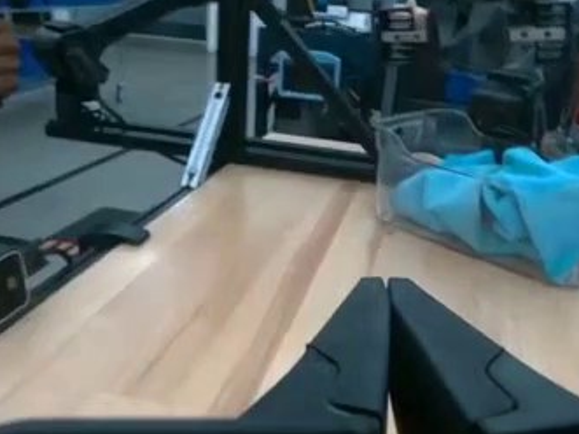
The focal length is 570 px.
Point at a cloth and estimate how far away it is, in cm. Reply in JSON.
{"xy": [525, 207], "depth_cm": 50.7}
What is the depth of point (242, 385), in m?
0.35
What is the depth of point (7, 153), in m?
3.31
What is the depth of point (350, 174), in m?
0.74
